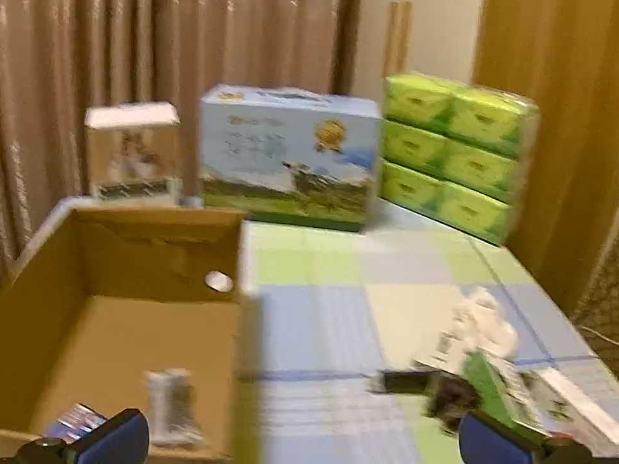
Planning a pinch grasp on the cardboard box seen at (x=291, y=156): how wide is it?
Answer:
I'd estimate 278 mm.
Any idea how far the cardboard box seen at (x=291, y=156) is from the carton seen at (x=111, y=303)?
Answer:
About 352 mm.
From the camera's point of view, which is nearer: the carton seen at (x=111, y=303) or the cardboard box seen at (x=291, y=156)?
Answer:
Going with the carton.
